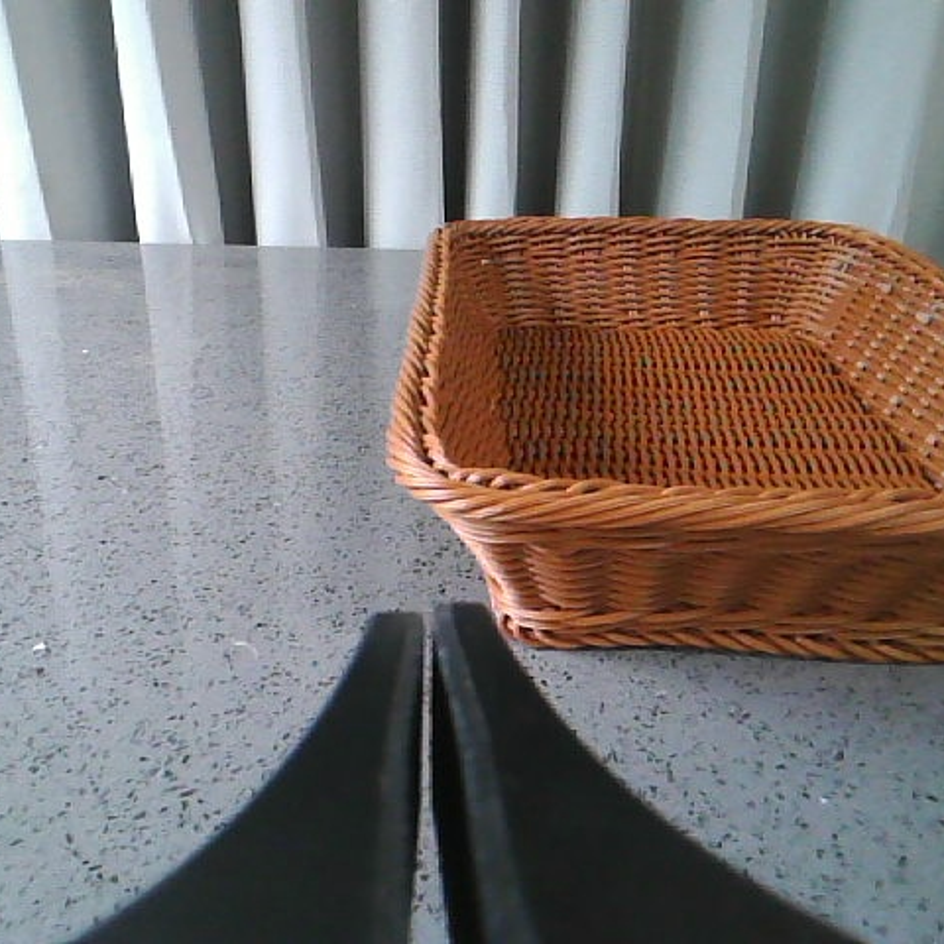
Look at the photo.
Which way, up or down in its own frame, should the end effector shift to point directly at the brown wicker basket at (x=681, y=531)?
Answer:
down
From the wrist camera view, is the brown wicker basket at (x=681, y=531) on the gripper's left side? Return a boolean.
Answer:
false
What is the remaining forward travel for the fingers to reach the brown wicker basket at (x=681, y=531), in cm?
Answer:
13.1
